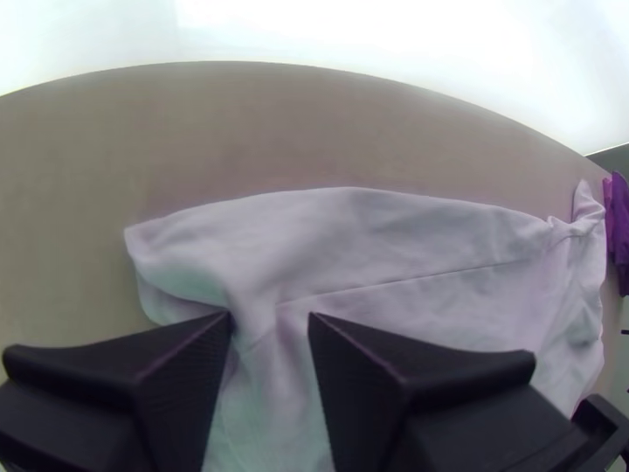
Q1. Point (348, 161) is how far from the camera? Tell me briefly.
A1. Approximately 7.1 in.

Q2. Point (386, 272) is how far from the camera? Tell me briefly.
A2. Approximately 6.8 in.

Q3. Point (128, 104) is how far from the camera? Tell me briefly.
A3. Approximately 5.6 in.

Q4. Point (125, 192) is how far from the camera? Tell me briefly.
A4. Approximately 5.4 in.

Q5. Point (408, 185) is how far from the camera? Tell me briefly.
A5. Approximately 7.6 in.

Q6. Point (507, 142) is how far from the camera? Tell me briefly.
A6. Approximately 9.5 in.

